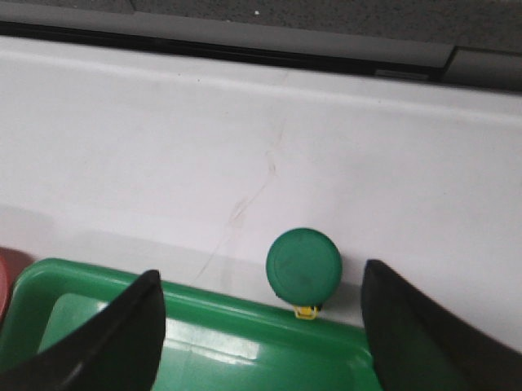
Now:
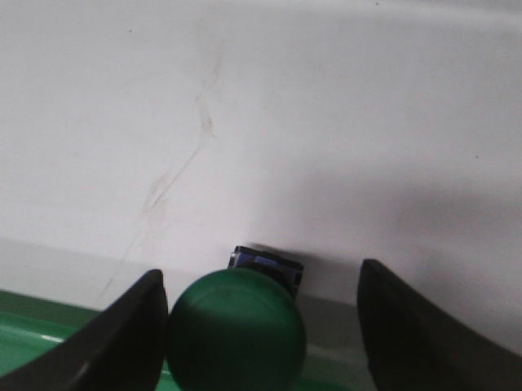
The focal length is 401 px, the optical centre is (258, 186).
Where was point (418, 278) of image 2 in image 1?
[410, 269]
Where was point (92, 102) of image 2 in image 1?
[199, 154]
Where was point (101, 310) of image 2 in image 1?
[199, 284]
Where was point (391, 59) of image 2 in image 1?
[389, 134]
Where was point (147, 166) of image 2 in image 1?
[232, 193]
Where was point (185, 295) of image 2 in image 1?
[277, 239]
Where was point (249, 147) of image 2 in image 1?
[299, 183]
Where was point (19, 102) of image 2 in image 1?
[152, 152]
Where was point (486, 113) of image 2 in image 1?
[449, 167]
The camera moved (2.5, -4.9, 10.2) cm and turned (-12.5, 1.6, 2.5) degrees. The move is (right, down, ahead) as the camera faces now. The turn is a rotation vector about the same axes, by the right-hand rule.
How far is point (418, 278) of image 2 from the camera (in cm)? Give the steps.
Match in image 1: (410, 269)
Lens distortion: small
Corrected for the turn = (410, 269) rotated by (12.5, -1.6, -2.5) degrees = (396, 174)
Disparity in y = 174 − 278 = -104 px
Pixels from centre = 174 − 186 = -12 px
Depth = (focal length × move down − pixels from centre × move ahead) / disparity = (401 × (-4.9) − (-12) × 10.2) / (-104) = (-1964.9 − (-122.4)) / (-104) = -1842.5 / (-104) = 17.7 cm
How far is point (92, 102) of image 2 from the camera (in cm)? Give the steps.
Match in image 1: (199, 154)
Lens distortion: small
Corrected for the turn = (199, 154) rotated by (12.5, -1.6, -2.5) degrees = (181, 66)
Disparity in x = 181 − 92 = 89 px
Pixels from centre = 181 − 258 = -77 px
Depth = (focal length × move right − pixels from centre × move ahead) / disparity = (401 × 2.5 − (-77) × 10.2) / 89 = (1002.5 − (-785.4)) / 89 = 1787.9 / 89 = 20.1 cm
